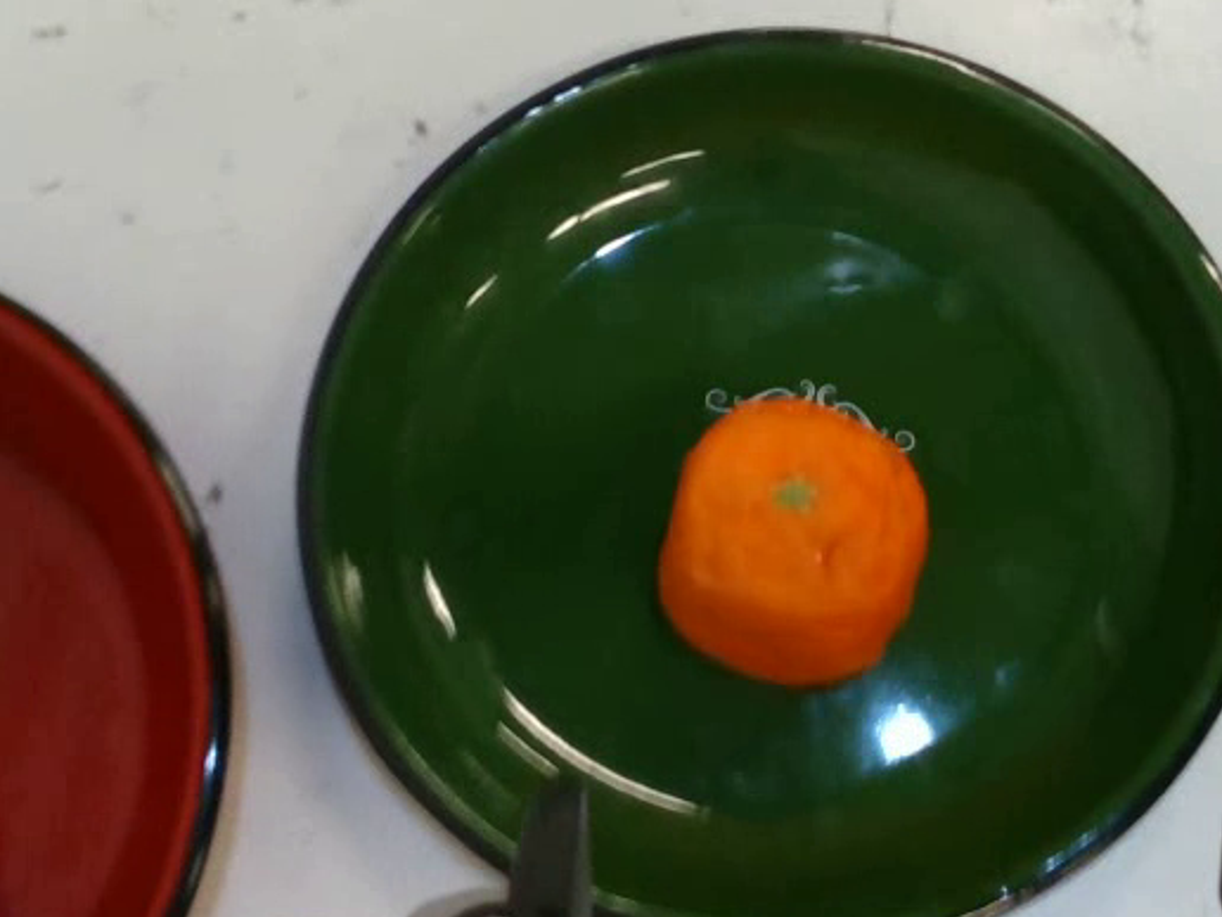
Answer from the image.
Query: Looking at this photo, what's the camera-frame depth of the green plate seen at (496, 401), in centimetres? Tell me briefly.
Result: Around 37.4 centimeters.
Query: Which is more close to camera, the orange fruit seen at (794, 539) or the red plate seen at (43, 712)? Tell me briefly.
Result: The orange fruit is closer.
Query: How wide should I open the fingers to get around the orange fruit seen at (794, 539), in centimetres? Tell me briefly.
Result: Roughly 5.7 centimeters.
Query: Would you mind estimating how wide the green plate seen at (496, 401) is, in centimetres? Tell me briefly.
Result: About 22.4 centimeters across.
